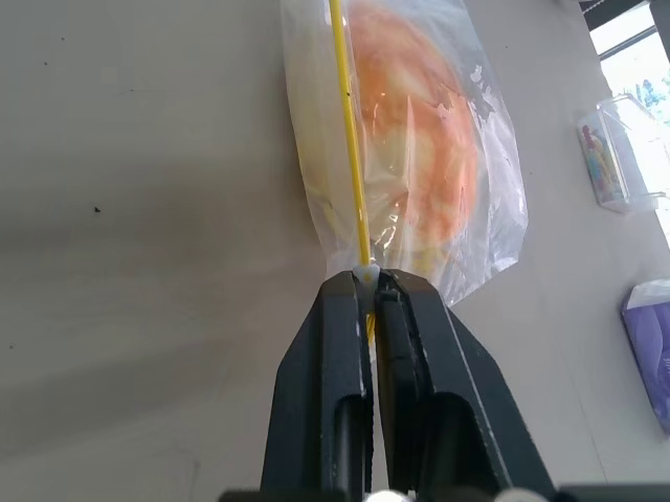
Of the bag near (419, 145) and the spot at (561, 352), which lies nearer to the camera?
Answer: The bag near (419, 145) is closer to the camera.
